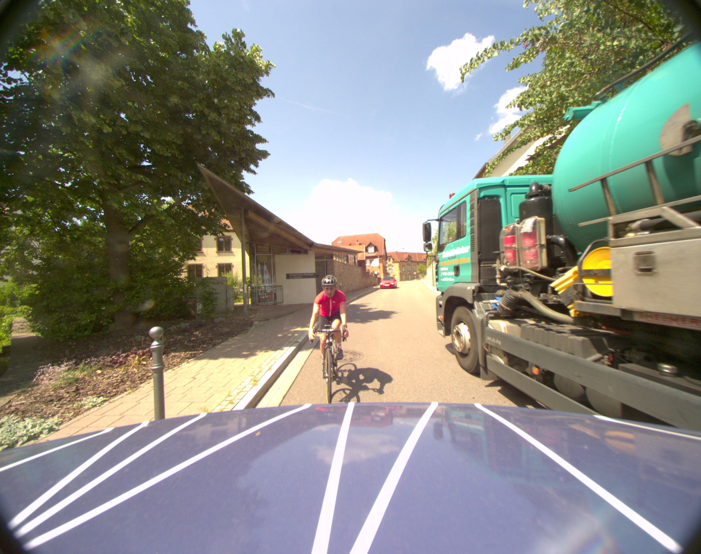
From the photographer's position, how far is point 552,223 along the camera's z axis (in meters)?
2.76

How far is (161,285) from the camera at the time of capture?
8272 mm

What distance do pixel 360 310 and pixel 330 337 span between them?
28.0ft

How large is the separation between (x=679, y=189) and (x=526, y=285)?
3.84 feet

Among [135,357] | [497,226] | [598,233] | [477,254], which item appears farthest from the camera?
[477,254]

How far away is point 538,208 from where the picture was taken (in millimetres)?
3013

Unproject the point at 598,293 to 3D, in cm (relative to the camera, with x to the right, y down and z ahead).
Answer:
(229, 13, 229)

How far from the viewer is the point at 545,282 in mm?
2482

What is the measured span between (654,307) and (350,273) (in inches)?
847

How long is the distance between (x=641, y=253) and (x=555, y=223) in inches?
39.2

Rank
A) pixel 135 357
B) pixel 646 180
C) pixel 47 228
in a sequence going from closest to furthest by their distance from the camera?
pixel 646 180 → pixel 135 357 → pixel 47 228

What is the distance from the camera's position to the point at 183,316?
35.4 feet

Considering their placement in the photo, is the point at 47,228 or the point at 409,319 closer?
the point at 409,319

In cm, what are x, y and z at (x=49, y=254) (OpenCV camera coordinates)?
(-1301, -109, 1060)

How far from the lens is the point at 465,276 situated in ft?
12.3

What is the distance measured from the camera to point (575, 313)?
2.33m

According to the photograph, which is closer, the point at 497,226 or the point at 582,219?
the point at 582,219

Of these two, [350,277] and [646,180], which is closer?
[646,180]

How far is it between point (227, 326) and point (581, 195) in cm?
870

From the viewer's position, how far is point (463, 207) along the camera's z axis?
3.91 meters

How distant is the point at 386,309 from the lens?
39.8 feet

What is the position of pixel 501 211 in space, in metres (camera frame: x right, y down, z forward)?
(1.83, -0.83, 3.01)

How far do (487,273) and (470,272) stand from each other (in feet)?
1.44
